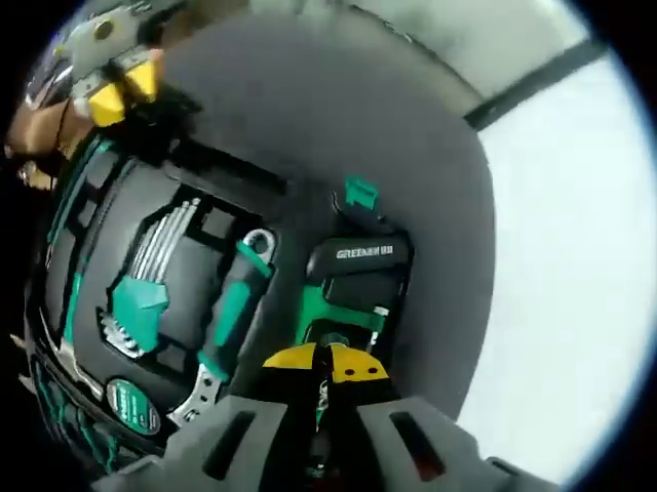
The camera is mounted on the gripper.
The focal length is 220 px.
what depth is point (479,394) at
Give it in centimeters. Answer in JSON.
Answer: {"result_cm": 23.7}
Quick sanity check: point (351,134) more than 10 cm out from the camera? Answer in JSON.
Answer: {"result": true}
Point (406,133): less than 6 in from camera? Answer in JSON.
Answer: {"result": false}
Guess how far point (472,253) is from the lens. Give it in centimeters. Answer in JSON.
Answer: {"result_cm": 26.4}
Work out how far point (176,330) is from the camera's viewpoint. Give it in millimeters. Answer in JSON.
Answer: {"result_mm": 111}
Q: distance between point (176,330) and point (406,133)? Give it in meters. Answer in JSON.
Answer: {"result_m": 0.327}
